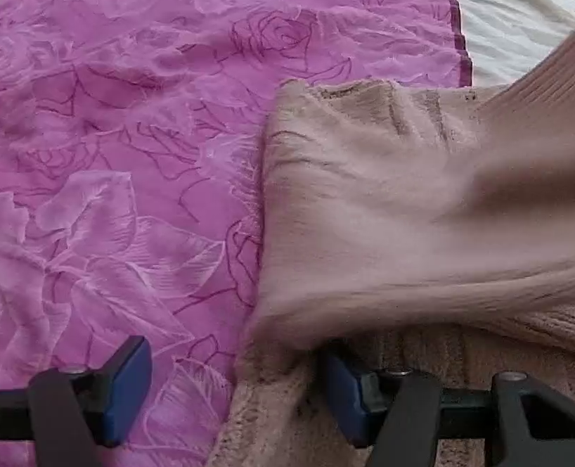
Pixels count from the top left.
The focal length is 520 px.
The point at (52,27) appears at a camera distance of 348 millimeters.
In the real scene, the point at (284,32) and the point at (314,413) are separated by 274 millimeters, point to point.
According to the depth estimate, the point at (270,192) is 217 millimeters from the camera.
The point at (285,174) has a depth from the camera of 219 millimeters.
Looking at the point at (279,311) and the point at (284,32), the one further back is the point at (284,32).
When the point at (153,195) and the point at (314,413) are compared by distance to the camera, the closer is the point at (314,413).
